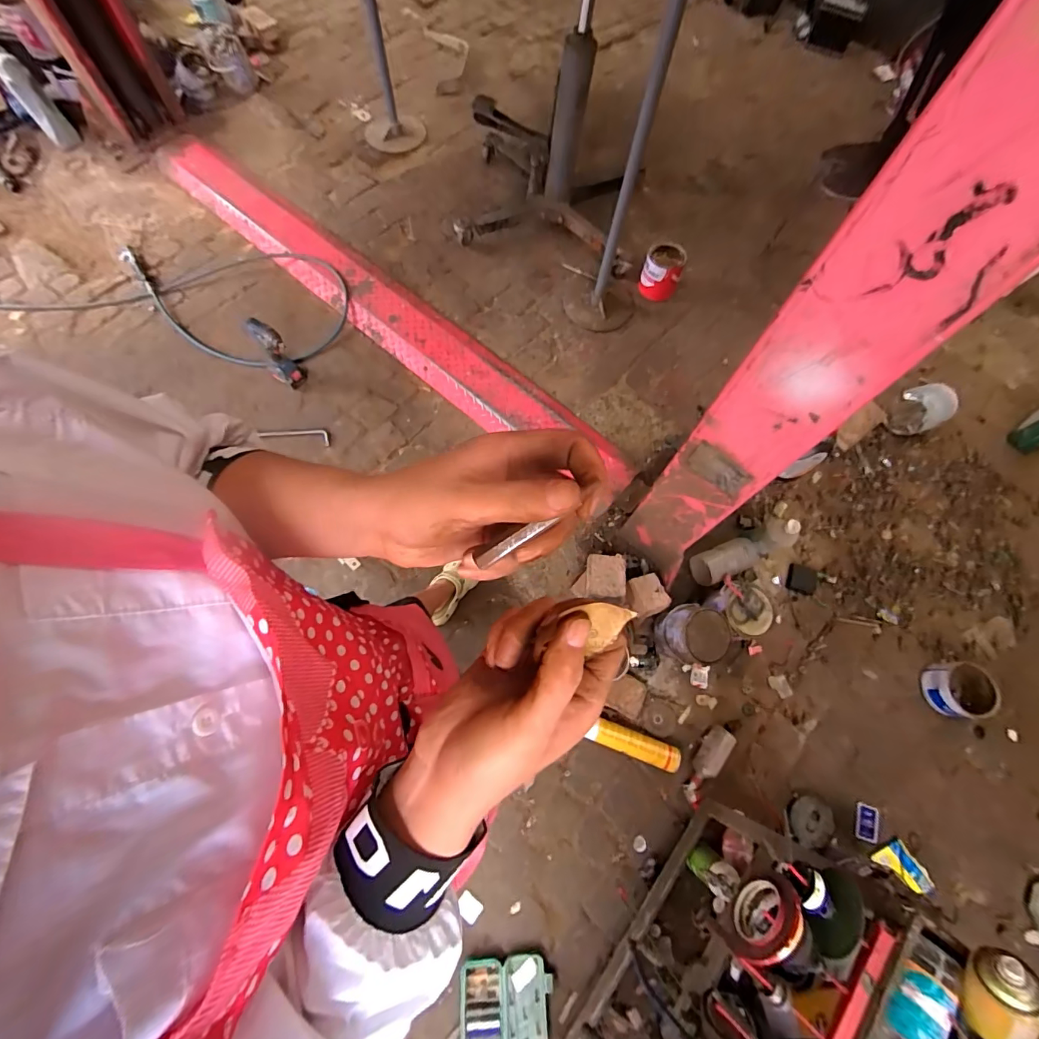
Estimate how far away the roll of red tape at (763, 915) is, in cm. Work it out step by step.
Endpoints: (768, 877), (768, 968)
Real size ≈ 12.6 cm
Apparent size = 968 - 877 = 91 px
Focal length ≈ 460 px
Depth = focal length * real size / apparent size = 460 * 12.6 / 91 = 63.7 cm
